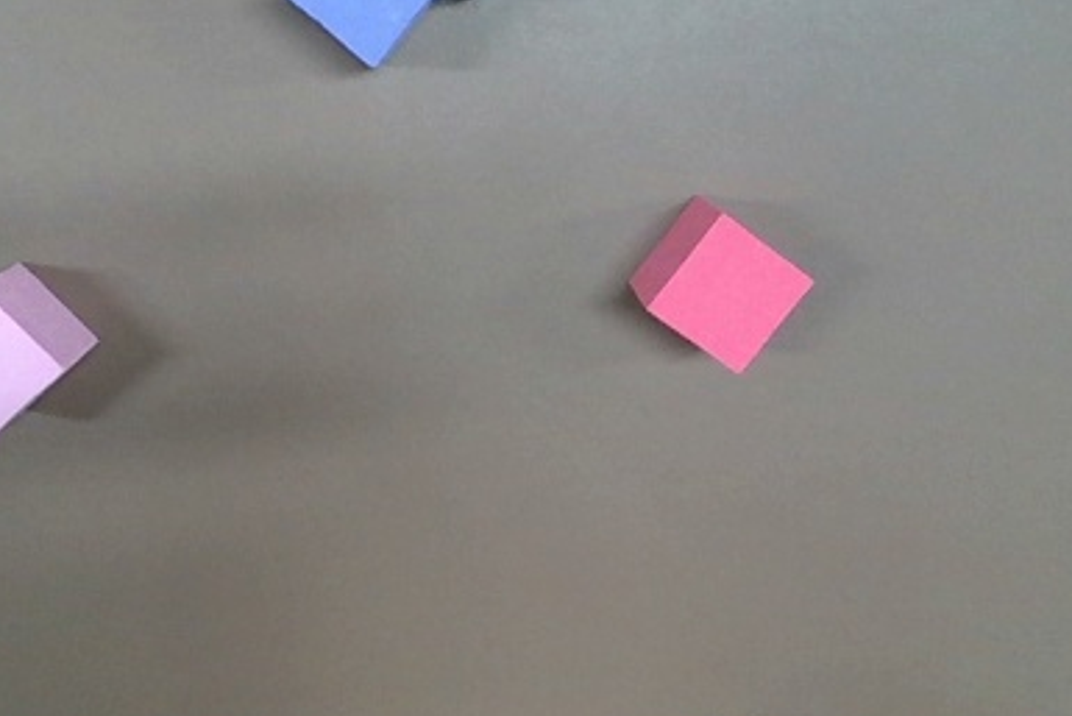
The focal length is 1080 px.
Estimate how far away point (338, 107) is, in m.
0.564
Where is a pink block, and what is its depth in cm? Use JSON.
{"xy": [714, 279], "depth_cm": 53.0}
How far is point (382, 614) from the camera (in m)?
0.647
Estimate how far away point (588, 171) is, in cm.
57.3
